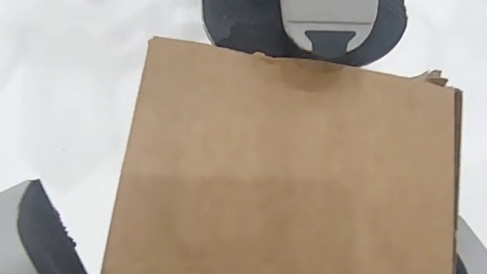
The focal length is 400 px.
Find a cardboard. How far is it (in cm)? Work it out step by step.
Position in the image: (281, 237)
Edges: (115, 203), (454, 247)
Apparent size = sqrt((454 - 115)^2 + (247 - 203)^2) = 342 px
Physical size ≈ 7.9 cm
Distance from the camera = focal length * physical size / apparent size = 400 * 7.9 / 342 = 9.2 cm
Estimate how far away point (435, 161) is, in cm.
9.7
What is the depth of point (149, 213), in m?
0.089
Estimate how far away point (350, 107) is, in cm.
9.8
